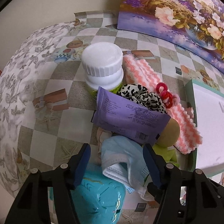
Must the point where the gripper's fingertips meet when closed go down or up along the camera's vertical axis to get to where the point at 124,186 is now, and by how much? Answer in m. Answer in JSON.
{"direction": "down", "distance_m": 0.036}

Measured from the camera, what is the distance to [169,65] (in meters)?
0.237

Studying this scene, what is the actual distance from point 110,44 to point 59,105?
0.501 ft

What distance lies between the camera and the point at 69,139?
18.0 cm

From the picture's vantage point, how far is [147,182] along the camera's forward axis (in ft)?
0.405

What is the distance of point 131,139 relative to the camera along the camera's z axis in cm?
14.9

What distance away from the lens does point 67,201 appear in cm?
3.8

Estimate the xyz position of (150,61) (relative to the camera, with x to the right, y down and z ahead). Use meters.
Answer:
(0.099, -0.134, 0.239)

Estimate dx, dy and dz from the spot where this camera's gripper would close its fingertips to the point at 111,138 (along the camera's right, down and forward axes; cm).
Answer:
(-0.5, -0.9, 0.5)

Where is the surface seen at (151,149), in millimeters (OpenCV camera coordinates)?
(41, 39, 101)

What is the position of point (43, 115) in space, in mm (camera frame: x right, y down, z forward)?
(-147, 6, 193)

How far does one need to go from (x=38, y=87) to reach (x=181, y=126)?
1.107ft

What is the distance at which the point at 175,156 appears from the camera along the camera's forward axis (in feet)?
0.504

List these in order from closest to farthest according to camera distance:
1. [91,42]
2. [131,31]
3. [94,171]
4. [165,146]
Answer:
[94,171] → [165,146] → [91,42] → [131,31]

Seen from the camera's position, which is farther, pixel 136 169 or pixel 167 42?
pixel 167 42

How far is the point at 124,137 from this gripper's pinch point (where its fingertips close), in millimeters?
22

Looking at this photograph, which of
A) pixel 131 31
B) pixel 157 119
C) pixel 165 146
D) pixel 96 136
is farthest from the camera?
pixel 131 31

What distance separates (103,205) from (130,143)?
0.089m

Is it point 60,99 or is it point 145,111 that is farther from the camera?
point 60,99

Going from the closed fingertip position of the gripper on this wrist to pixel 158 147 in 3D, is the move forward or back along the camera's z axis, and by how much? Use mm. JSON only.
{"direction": "forward", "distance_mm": 27}

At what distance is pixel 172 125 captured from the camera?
5.80 inches

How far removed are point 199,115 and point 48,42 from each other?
52.5cm

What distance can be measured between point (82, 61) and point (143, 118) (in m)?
0.105

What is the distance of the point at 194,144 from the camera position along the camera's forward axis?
149 millimetres

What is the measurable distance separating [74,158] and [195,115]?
222 millimetres

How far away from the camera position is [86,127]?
0.614 feet
